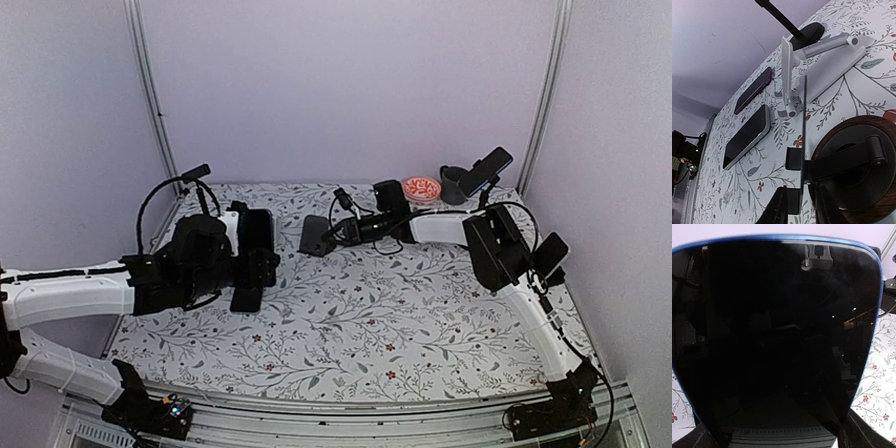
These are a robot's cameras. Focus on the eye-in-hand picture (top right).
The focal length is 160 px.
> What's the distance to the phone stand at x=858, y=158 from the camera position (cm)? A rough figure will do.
9
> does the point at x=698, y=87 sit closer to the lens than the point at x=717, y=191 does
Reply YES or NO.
NO.
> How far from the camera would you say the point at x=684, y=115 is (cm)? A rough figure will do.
67
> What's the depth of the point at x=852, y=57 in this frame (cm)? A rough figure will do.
18
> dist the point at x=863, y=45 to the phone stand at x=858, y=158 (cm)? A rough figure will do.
16
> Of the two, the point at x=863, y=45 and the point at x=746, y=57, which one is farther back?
point at x=746, y=57
